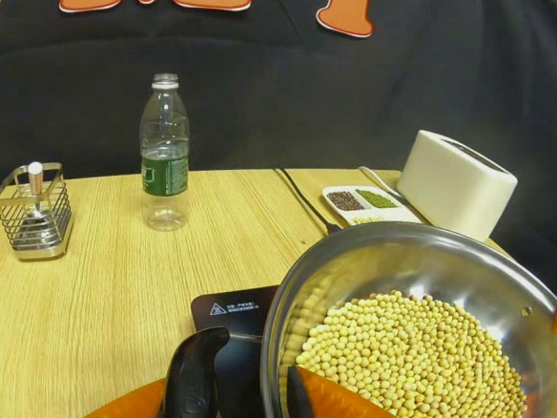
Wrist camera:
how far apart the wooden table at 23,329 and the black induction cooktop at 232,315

around 7.2 in

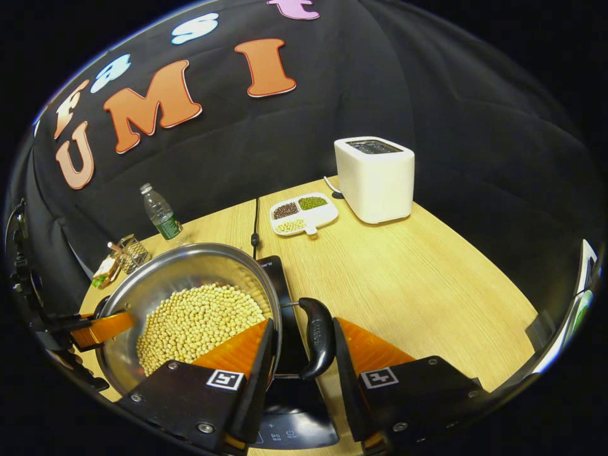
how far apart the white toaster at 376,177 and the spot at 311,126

around 16.4 in

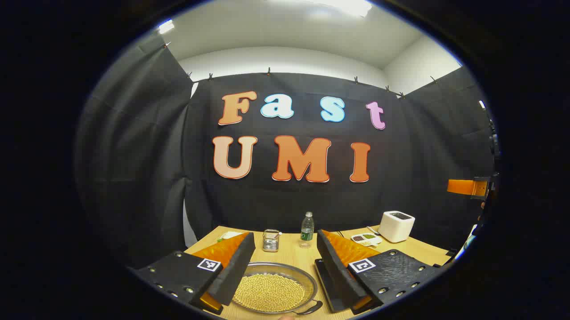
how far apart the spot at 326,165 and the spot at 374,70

around 52.5 in

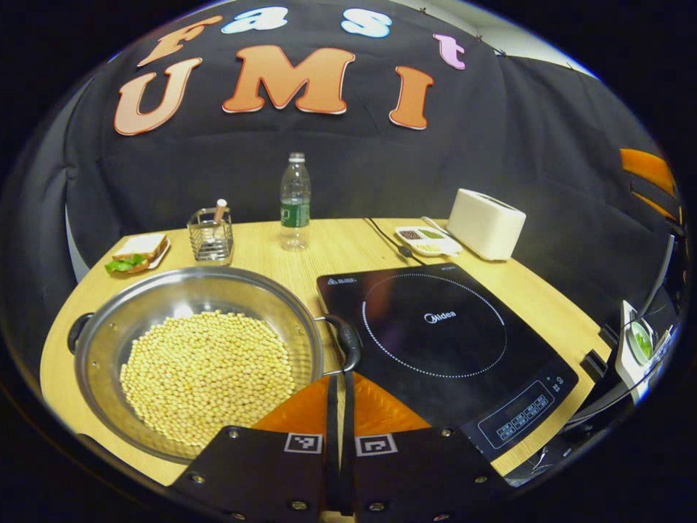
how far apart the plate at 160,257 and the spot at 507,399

around 25.6 in

